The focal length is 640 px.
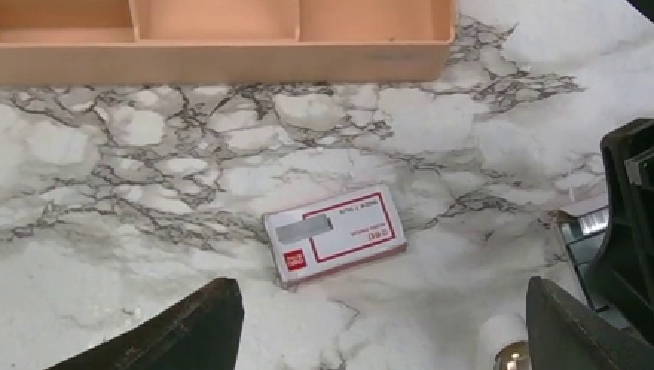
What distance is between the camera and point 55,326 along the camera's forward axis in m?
0.335

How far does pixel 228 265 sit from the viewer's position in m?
0.345

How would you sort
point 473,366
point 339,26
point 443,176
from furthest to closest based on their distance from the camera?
1. point 339,26
2. point 443,176
3. point 473,366

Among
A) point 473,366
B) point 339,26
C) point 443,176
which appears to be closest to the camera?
point 473,366

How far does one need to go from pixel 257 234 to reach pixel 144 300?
65mm

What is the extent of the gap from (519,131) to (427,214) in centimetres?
7.7

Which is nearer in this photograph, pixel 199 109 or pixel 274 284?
pixel 274 284

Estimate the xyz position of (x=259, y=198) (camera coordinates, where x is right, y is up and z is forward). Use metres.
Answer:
(-0.035, -0.008, 0.357)

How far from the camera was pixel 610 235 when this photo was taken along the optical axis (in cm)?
27.4

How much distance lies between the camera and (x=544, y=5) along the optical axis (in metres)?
0.397

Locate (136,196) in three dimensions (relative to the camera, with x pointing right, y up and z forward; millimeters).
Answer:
(-100, -7, 357)

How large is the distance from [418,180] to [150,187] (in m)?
0.144

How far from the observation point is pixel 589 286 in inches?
12.54

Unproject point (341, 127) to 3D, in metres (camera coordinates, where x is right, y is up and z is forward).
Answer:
(0.009, 0.033, 0.370)

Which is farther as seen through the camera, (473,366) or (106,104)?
(106,104)

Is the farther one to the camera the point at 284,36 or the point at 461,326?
the point at 284,36

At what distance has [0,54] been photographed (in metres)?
0.345

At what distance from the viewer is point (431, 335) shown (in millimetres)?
333

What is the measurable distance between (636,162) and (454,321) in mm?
150

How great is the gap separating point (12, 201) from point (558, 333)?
1.044 feet

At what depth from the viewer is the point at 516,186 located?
35.9 centimetres

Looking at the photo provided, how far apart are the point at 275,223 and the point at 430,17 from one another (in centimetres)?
16.0

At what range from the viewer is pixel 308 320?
13.21 inches
